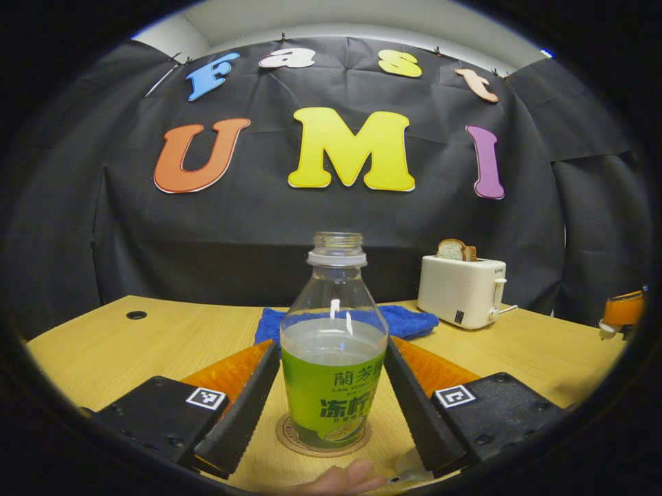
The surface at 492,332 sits 0.31 m from the camera.
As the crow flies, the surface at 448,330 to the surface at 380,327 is 0.34 m.
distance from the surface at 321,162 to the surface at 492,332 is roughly 0.56 m
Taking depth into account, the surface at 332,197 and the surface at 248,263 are 0.25 m apart.
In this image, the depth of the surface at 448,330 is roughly 0.35 m.
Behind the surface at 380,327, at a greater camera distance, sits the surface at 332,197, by 0.38 m.
